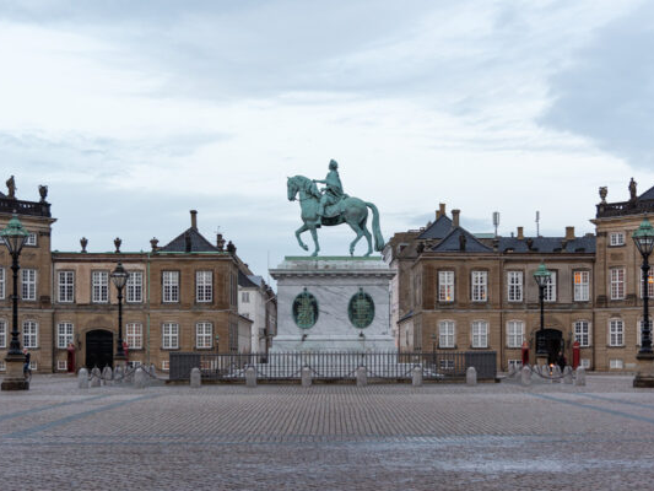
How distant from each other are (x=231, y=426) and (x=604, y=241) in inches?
2040

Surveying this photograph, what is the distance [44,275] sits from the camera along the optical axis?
65.7 metres

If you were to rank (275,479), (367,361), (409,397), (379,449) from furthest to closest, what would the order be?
(367,361), (409,397), (379,449), (275,479)

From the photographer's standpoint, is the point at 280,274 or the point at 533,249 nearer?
the point at 280,274

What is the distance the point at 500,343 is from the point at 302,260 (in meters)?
34.2

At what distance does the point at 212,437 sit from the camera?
1779 centimetres

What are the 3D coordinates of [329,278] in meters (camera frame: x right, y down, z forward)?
(0.09, 1.25, 39.06)

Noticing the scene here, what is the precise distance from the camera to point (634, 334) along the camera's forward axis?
65734mm

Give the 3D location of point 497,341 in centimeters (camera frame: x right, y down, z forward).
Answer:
(1182, 668, 7044)

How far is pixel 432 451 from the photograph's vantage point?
15689mm

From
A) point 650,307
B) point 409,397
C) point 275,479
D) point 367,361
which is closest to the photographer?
point 275,479

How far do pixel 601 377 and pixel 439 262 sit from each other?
21463mm

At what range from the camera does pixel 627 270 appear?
66045 millimetres

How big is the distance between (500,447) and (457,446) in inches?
27.1

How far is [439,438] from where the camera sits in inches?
688

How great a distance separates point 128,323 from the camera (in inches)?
2694

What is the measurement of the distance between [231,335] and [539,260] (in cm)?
2244

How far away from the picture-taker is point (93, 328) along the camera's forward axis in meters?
68.0

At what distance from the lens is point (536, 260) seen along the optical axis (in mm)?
71394

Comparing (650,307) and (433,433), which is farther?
(650,307)

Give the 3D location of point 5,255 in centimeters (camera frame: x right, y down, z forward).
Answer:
(-1998, 65, 6299)

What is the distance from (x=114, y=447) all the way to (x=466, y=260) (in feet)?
185
